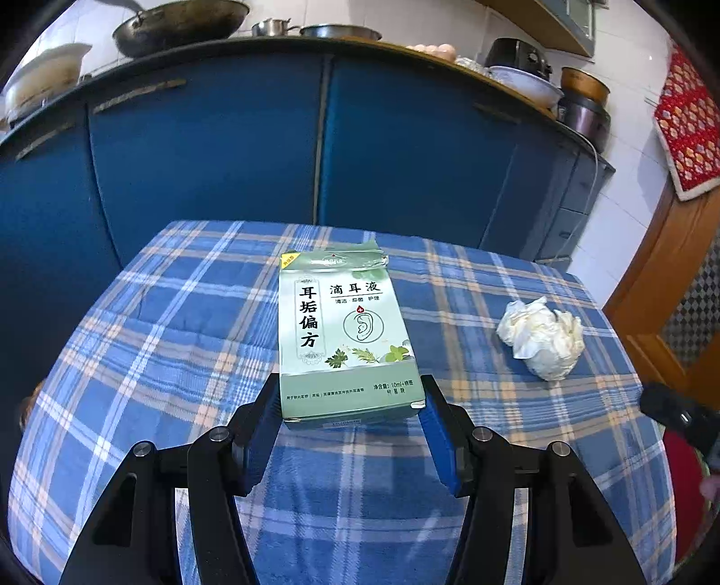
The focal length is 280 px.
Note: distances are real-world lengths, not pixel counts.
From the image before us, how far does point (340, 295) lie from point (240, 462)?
0.281 feet

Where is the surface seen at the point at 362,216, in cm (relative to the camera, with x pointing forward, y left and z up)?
(51.2, -1.6, 17.4)

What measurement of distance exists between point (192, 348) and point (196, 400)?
42 millimetres

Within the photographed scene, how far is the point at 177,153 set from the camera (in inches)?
11.93

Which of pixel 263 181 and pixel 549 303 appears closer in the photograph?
pixel 549 303

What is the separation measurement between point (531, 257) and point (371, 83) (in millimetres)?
846

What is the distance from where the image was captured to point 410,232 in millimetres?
584

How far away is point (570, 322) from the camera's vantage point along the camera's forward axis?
0.155 m

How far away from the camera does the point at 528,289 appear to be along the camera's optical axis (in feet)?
0.850

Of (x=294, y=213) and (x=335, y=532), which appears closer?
(x=335, y=532)

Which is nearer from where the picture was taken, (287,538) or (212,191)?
(287,538)

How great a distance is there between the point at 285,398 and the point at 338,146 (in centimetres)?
42.1

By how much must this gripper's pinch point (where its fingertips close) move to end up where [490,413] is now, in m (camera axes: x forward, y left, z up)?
(0.021, -0.087, -0.033)

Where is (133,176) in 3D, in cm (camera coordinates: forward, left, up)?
(28.8, 33.6, 20.0)

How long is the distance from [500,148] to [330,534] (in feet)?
2.332

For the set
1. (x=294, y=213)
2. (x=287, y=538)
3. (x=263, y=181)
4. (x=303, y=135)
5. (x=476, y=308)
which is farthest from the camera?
(x=294, y=213)

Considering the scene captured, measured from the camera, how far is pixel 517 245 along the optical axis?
784 mm

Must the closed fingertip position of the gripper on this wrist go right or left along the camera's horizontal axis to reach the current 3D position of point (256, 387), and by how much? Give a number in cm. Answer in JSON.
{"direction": "left", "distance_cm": 5.8}

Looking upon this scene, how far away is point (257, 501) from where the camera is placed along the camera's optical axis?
0.343 feet

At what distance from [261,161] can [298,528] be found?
1.456ft

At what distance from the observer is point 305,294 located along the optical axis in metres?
0.130

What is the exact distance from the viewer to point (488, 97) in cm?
39.8

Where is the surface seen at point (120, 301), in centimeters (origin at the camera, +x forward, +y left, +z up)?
(18.7, 21.1, 0.5)

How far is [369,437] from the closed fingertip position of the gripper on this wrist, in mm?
37

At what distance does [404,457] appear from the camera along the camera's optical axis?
0.131m

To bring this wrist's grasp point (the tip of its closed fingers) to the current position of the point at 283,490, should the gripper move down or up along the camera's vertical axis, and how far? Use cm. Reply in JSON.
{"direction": "down", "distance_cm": 5.5}

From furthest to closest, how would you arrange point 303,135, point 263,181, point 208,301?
point 263,181, point 303,135, point 208,301
